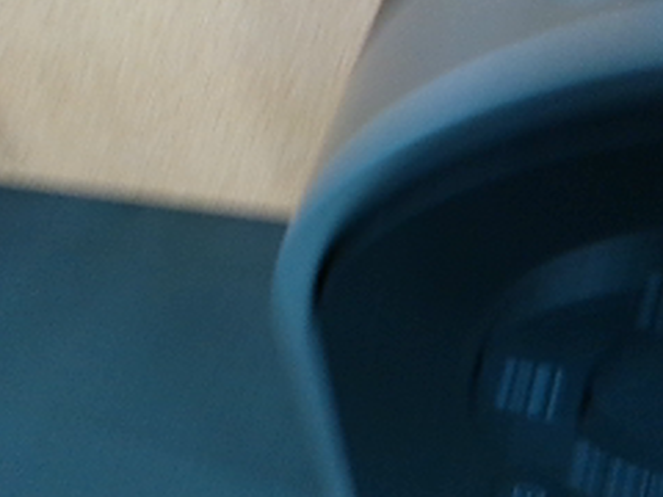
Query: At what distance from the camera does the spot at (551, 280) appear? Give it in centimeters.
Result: 8.7 centimeters
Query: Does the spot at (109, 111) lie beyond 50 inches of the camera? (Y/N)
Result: N
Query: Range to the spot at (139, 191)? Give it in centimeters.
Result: 60.5 centimeters
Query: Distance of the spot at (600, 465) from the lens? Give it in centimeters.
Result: 11.5 centimeters
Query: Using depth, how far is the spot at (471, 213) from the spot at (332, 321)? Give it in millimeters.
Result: 29 millimeters
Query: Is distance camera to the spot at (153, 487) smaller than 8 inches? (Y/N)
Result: N
